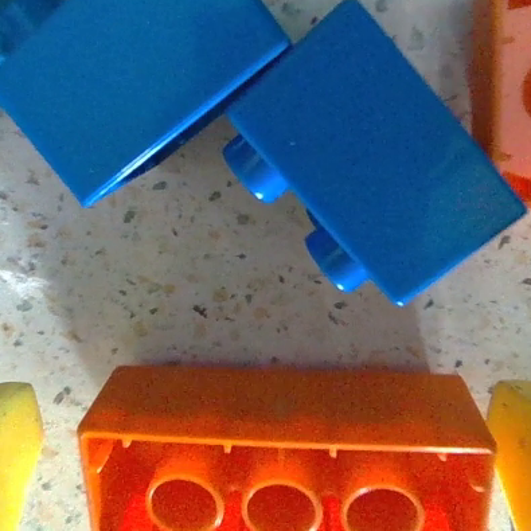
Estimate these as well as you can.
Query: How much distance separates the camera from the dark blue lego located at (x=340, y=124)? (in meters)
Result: ~0.058 metres
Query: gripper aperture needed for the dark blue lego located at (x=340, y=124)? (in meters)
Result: ~0.019 metres
